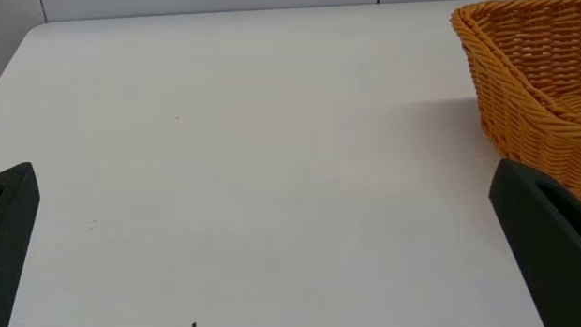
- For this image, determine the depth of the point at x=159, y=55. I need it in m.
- 0.62 m
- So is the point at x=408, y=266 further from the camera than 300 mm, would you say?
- yes
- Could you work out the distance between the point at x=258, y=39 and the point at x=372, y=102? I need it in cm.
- 16 cm
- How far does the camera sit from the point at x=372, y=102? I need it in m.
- 0.56 m
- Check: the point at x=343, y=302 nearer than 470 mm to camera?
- yes
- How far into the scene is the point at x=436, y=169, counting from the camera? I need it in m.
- 0.48 m
